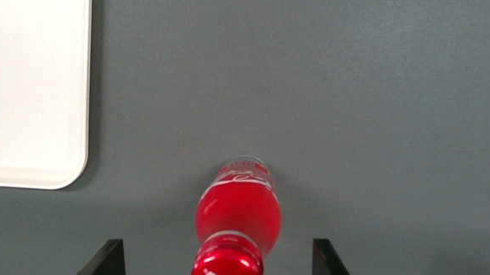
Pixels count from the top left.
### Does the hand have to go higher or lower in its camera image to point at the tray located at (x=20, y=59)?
up

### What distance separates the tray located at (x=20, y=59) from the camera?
~29.6 centimeters

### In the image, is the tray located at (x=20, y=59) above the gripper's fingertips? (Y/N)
Y

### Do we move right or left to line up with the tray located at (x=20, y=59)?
left

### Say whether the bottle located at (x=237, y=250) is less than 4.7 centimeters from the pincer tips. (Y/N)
Y

